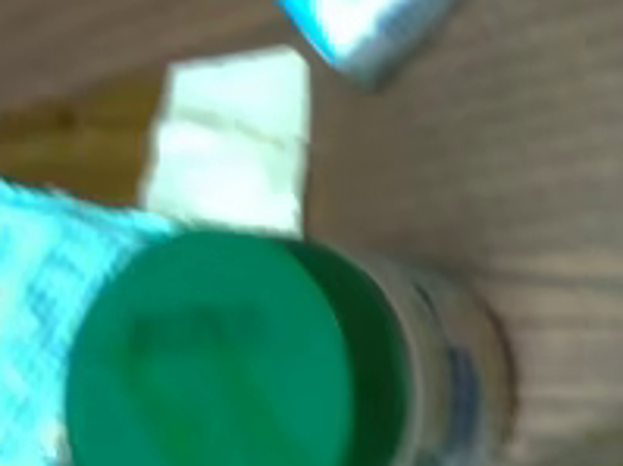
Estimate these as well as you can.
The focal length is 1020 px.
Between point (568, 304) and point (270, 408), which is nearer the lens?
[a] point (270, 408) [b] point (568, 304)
a
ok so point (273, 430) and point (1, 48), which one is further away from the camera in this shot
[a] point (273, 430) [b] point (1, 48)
b
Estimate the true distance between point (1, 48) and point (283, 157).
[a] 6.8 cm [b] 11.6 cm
b
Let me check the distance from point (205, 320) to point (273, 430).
2.6 cm
